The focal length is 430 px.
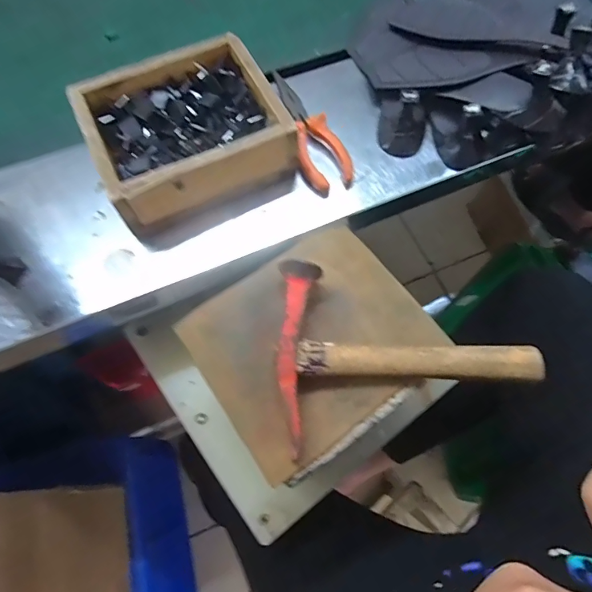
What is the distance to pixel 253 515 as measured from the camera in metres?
0.44

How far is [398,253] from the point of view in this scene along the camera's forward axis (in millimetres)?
1304

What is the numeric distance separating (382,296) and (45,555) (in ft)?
1.73

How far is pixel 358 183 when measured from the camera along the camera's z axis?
457mm

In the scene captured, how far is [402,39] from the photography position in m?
0.49

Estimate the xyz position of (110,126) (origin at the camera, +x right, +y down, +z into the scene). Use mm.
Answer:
(-186, -170, 429)

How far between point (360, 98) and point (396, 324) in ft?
0.93

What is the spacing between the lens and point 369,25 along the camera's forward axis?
0.53m

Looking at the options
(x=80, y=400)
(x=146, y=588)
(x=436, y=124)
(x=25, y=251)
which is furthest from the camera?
(x=80, y=400)

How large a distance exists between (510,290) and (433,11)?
360 mm

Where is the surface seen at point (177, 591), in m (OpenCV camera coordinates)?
(-0.244, 0.605, 0.875)

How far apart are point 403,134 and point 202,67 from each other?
0.721 ft

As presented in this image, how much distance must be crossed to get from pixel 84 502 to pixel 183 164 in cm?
56.6

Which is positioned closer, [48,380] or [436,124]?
[436,124]

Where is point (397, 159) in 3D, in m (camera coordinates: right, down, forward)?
(0.110, -0.147, 0.462)

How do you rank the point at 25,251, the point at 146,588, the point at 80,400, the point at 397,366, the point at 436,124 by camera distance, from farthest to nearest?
the point at 80,400
the point at 146,588
the point at 436,124
the point at 25,251
the point at 397,366

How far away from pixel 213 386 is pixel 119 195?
0.594 ft

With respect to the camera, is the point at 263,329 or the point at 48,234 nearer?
the point at 263,329

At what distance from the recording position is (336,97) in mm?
501

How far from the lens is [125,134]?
0.43m

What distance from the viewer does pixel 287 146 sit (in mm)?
405

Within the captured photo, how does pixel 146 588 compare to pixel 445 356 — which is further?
pixel 146 588

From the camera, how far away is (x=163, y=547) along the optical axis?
867 millimetres
